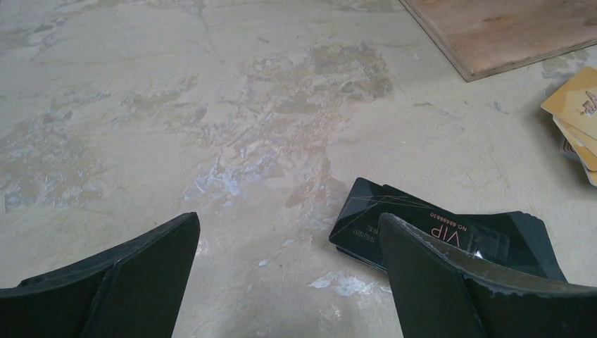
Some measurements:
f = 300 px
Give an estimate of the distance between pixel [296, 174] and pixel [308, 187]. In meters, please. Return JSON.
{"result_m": 0.015}
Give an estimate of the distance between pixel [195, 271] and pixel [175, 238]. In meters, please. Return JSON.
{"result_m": 0.102}
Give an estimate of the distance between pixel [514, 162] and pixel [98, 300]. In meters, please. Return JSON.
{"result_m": 0.291}
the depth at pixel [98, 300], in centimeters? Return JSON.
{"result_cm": 7.5}
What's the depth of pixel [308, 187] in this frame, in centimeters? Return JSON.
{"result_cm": 24.0}
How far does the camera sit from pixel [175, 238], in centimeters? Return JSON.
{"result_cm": 12.0}
